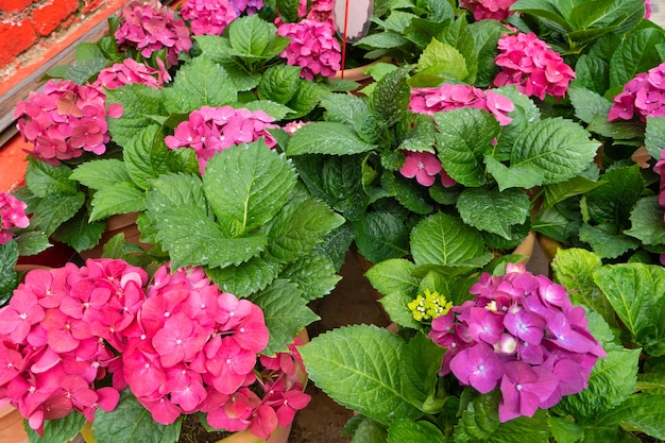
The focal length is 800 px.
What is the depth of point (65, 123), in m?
1.000
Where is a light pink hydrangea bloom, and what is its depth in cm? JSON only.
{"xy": [220, 131], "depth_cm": 96.9}
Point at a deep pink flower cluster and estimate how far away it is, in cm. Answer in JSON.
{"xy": [517, 342], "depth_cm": 68.1}
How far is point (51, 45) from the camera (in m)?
1.381
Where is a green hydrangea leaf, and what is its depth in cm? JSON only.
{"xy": [360, 371], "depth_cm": 81.0}
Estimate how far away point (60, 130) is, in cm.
99.7
